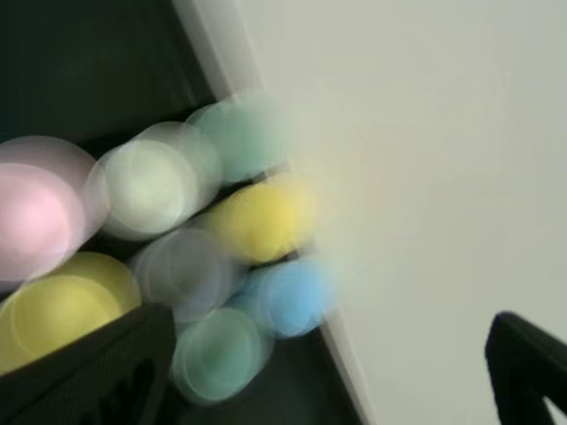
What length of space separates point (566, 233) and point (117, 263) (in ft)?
1.504

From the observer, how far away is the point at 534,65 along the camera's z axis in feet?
1.234

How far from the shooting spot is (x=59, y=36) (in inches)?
15.31

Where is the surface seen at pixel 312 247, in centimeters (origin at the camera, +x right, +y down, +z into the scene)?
(3.1, 3.7, 40.4)

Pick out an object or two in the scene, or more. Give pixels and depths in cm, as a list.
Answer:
- pink cup (13, 218): 27.7 cm

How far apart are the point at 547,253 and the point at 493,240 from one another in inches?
2.97

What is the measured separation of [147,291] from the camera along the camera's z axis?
316 millimetres

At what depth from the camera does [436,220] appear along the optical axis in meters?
0.374

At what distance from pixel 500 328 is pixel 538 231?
39.2cm

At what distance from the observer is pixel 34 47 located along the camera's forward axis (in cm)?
37.3

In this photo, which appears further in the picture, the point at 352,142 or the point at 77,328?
the point at 352,142

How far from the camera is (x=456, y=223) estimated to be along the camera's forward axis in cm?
37.7

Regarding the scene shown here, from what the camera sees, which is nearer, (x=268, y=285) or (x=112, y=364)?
(x=112, y=364)

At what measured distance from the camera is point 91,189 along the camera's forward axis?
32.1 centimetres

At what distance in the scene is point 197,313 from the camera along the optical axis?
1.102ft

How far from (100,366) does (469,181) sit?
37.9 centimetres

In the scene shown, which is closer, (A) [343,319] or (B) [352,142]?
(B) [352,142]

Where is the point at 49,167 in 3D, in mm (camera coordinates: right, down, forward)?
(-212, -41, 362)
